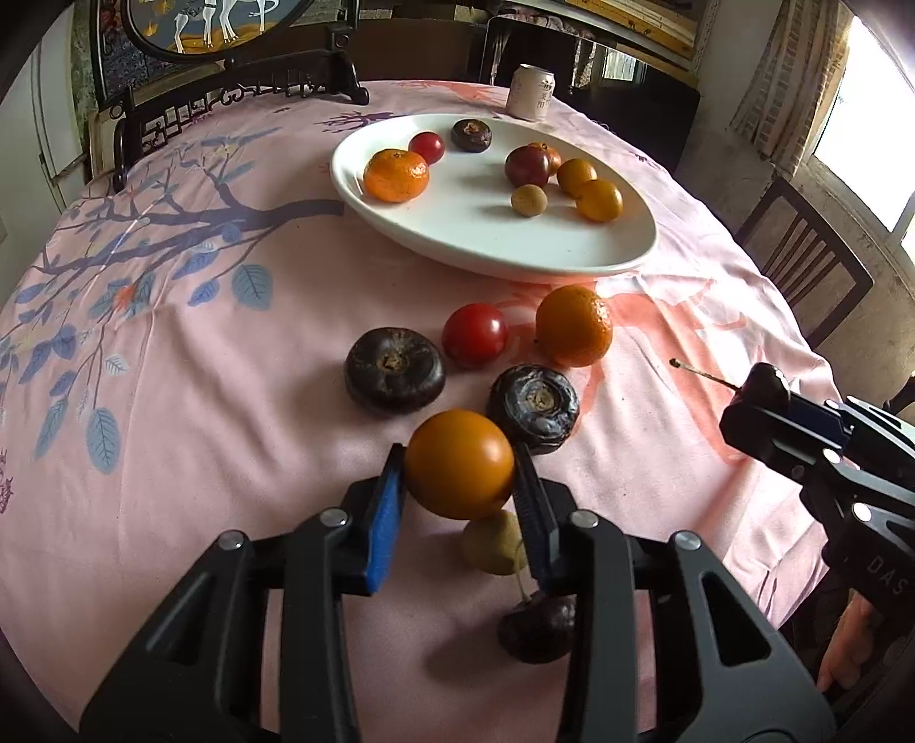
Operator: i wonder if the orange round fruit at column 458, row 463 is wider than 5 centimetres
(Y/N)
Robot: N.
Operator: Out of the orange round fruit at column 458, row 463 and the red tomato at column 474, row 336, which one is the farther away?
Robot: red tomato
